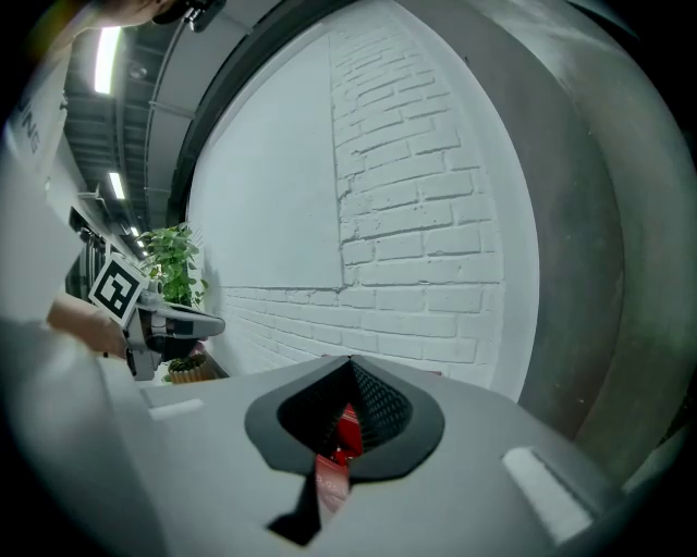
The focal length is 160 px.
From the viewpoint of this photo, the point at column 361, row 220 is 16.1 in away.
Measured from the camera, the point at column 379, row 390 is 3.0 in away.
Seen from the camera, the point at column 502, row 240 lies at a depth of 9.8 in.
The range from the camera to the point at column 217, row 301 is 43.0 in.
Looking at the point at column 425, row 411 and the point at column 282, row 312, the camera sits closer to the point at column 425, row 411.
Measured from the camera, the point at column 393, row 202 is 14.2 in away.
